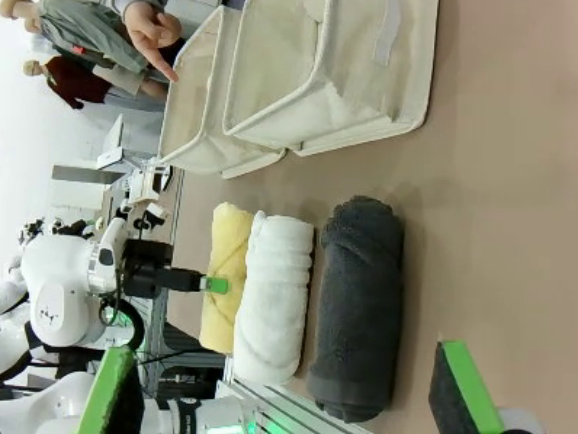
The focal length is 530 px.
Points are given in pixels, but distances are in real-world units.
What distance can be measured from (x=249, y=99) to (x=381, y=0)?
267 mm

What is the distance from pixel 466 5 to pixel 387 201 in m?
0.221

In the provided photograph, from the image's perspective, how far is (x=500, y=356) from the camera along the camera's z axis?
381 millimetres

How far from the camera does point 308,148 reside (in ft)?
2.311

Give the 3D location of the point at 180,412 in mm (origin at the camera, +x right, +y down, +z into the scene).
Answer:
(-229, 413, 1046)

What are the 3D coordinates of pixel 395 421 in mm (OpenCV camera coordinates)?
(102, 197, 474)

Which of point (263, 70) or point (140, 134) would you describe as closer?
point (263, 70)

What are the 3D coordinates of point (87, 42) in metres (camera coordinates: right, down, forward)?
(-1.102, -0.953, 2.637)

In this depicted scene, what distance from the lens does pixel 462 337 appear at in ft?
1.386

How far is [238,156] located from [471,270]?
0.476 m

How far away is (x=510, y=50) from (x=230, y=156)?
19.69 inches

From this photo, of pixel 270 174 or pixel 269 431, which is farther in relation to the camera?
pixel 269 431

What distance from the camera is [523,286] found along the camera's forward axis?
0.375 meters

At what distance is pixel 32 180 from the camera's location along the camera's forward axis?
15.559 ft

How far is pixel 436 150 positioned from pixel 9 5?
9.500ft

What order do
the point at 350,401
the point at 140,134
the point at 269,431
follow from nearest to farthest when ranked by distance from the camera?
the point at 350,401 → the point at 269,431 → the point at 140,134

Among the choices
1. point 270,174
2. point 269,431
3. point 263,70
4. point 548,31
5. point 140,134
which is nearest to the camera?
point 548,31

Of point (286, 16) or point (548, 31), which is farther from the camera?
point (286, 16)

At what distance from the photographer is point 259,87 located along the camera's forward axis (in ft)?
2.349

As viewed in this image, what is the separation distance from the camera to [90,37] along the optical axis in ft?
8.375

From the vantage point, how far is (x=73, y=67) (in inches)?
184.68

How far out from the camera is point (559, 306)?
1.119ft

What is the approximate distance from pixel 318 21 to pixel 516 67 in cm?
38.2
